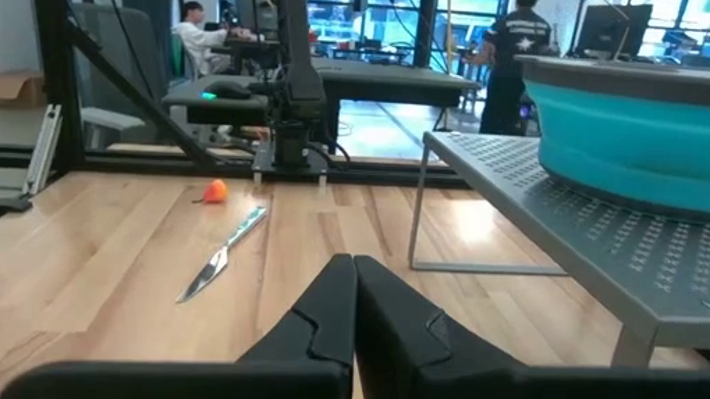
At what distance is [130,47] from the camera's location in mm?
1740

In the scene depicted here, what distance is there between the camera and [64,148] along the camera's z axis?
0.671 metres

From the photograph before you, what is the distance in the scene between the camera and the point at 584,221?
0.884 feet

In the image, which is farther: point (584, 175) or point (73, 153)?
point (73, 153)

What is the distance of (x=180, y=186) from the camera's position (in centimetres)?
67.9

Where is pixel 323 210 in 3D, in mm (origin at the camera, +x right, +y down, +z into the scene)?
(-46, 16, 653)

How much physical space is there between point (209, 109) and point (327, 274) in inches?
41.33

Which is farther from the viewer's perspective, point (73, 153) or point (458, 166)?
point (73, 153)

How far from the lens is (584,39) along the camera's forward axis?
157.17 inches

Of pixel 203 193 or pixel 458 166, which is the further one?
pixel 203 193

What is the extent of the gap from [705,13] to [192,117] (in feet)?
15.534

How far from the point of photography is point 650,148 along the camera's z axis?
272mm

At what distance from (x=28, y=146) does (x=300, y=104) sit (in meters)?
0.485

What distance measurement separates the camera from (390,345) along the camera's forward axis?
7.0 cm

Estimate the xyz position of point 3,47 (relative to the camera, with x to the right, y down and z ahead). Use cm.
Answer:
(-320.7, -138.7, 382.5)

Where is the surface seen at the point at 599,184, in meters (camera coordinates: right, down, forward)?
(0.156, -0.010, 0.302)

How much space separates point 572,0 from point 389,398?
4974mm

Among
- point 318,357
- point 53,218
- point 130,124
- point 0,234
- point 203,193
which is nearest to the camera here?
point 318,357

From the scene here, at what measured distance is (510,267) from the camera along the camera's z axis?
0.538m

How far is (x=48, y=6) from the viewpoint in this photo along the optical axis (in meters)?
0.603

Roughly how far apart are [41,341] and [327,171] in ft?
1.640

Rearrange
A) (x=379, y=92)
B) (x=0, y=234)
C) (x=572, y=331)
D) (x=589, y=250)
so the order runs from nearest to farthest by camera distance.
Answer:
(x=589, y=250), (x=572, y=331), (x=0, y=234), (x=379, y=92)

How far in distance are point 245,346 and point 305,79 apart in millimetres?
466
